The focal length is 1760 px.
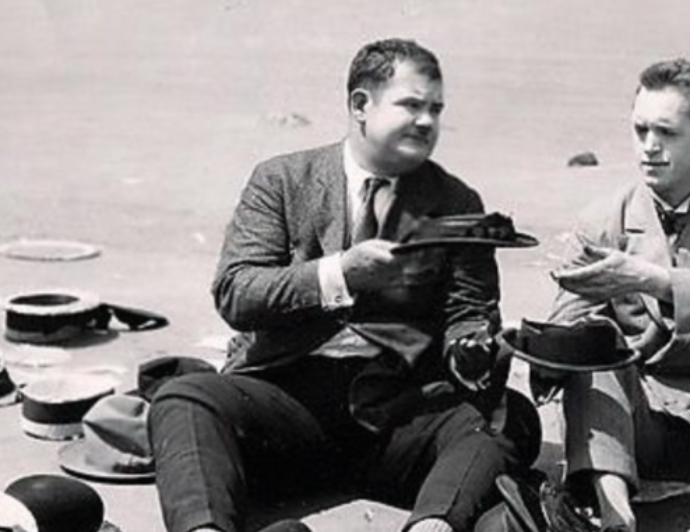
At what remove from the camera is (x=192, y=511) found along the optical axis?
4353 millimetres

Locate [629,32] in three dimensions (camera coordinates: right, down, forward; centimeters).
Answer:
(294, -242, 1806)

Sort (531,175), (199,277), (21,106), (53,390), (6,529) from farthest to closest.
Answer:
(21,106) → (531,175) → (199,277) → (53,390) → (6,529)

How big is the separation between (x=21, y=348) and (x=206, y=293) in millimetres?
1106

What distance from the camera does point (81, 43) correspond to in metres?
16.6

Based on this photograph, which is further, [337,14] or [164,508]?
[337,14]

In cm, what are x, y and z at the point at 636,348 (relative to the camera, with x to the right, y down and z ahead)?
(79, 22, 473)

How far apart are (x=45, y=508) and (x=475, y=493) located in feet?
3.64

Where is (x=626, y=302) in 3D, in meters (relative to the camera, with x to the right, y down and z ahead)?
(0.78, 0.10, 4.83)

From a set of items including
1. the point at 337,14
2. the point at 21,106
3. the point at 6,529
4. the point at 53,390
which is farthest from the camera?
the point at 337,14

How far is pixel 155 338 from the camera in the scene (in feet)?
22.7

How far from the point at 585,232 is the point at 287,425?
0.98 m

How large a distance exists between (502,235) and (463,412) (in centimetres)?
54

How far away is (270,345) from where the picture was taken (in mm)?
4910

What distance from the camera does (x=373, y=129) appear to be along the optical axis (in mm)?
4719

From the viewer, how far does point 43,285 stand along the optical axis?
7791 mm

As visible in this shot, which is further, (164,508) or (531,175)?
(531,175)

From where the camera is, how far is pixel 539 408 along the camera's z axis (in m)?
6.10

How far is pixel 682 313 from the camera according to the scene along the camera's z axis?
4569mm

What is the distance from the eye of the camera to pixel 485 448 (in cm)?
458

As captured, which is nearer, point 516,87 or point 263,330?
point 263,330

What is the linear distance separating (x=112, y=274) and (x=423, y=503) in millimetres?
3800

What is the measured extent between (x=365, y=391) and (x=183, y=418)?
0.52m
